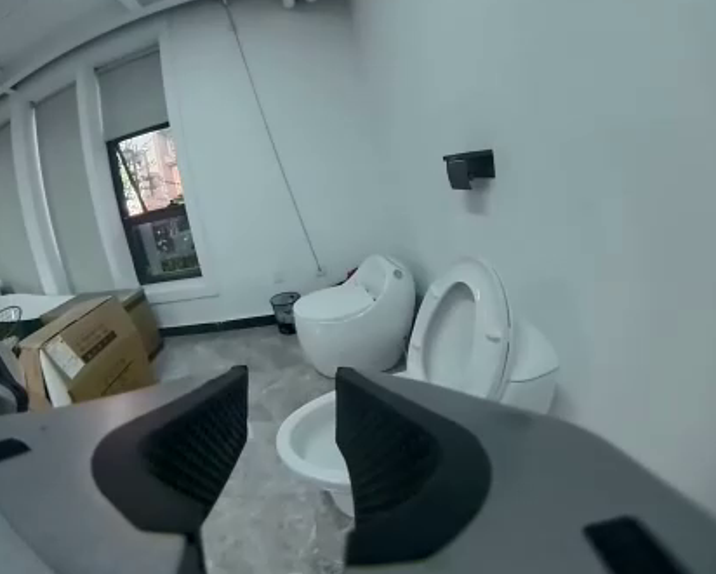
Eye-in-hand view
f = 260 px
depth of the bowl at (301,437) 0.77 m.
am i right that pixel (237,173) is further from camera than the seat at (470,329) Yes.
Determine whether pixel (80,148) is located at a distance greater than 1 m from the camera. Yes.
